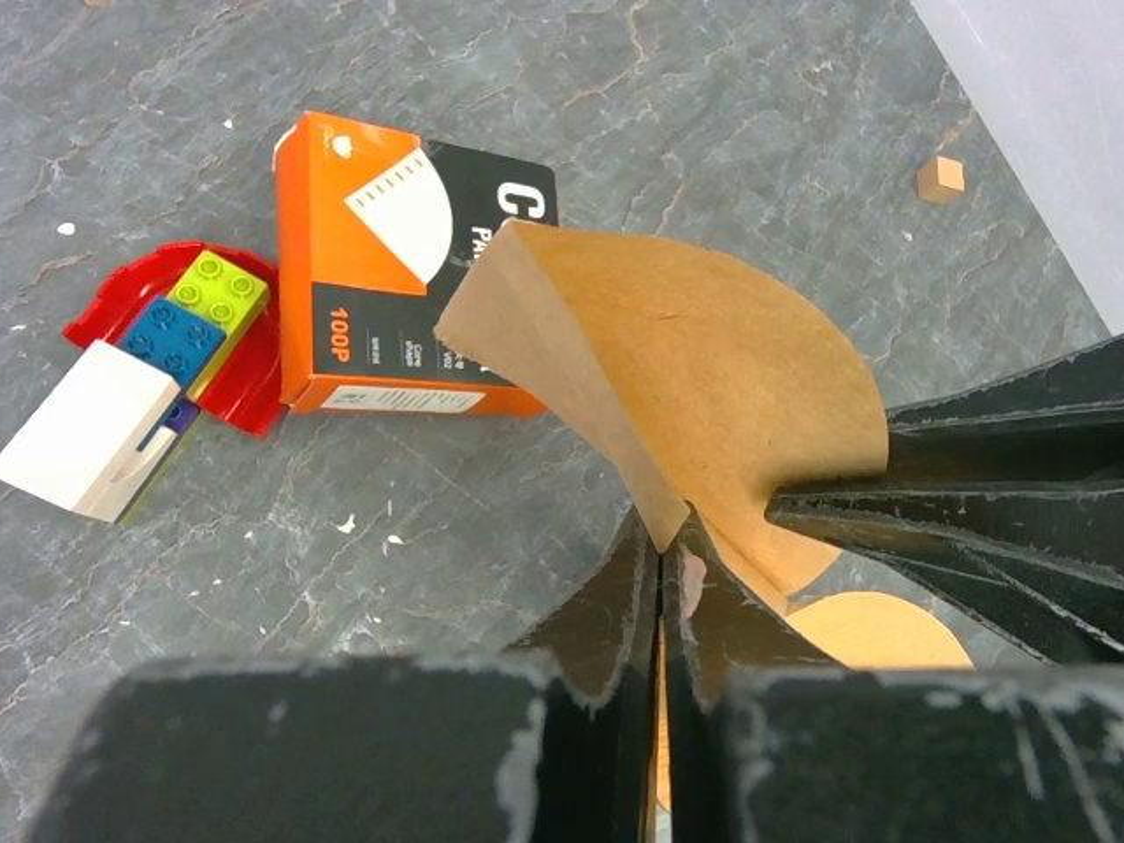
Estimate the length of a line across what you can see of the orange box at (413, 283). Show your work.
Real span ~ 13.9 cm
Endpoints: (411, 410), (416, 136)
Span in pixels = sqrt((416 - 411)**2 + (410 - 136)**2) = 274 px
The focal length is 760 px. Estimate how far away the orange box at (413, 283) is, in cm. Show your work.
Depth = focal length * real span / span in pixels = 760 * 13.9 / 274 = 38.6 cm
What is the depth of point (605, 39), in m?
0.53
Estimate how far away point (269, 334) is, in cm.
37.8
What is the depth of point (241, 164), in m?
0.42
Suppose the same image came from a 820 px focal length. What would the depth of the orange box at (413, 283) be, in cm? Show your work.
Depth = focal length * real span / span in pixels = 820 * 13.9 / 274 = 41.6 cm
